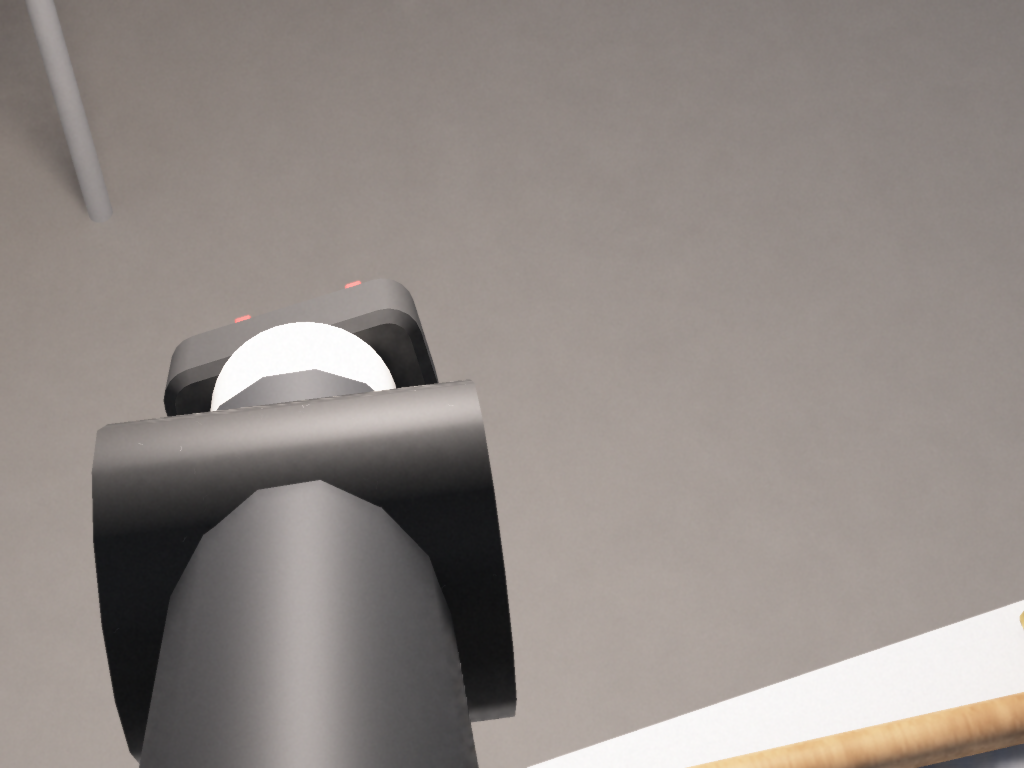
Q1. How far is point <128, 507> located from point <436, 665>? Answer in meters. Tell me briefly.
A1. About 0.11 metres, straight-line.

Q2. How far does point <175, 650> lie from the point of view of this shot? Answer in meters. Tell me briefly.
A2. I'd say 0.42 metres.

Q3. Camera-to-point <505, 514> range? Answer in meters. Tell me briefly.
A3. It's roughly 1.98 metres from the lens.

